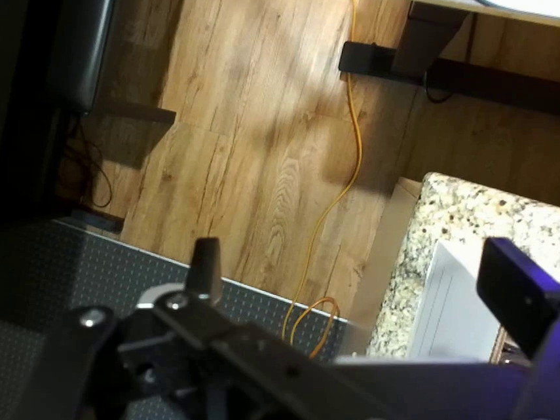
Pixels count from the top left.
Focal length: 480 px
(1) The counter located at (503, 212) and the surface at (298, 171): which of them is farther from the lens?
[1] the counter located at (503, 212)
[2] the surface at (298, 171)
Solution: 2
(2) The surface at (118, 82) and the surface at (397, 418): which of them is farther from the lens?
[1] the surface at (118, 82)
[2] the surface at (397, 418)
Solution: 1
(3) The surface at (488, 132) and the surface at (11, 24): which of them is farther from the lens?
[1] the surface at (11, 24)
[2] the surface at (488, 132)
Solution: 2
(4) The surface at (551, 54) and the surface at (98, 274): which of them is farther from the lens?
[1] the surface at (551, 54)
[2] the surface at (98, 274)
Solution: 2
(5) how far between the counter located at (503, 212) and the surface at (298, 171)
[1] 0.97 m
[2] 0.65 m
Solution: 1
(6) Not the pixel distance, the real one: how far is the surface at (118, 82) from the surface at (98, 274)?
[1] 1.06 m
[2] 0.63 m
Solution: 2
